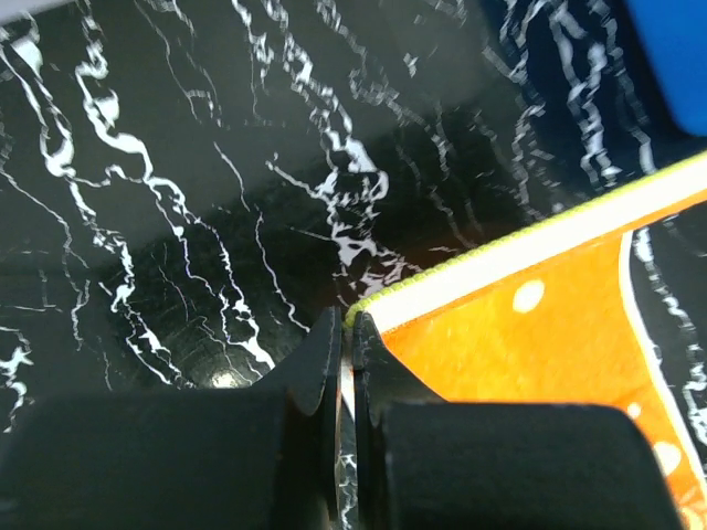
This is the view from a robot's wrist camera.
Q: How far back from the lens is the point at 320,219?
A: 0.319 meters
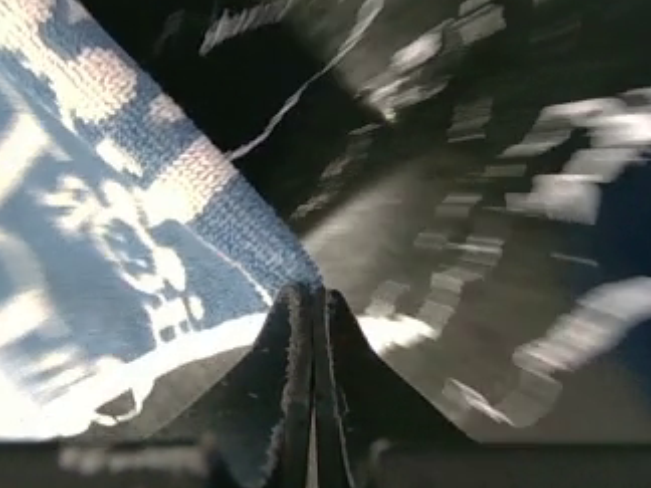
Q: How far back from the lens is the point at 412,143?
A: 0.230 meters
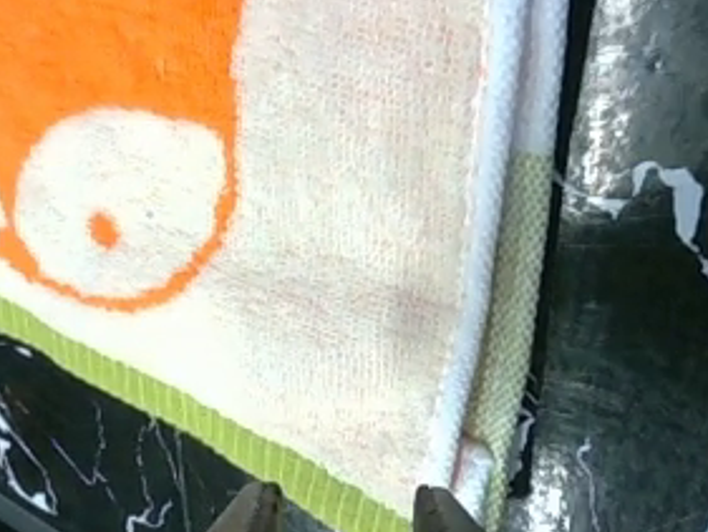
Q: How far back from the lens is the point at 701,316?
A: 0.143 meters
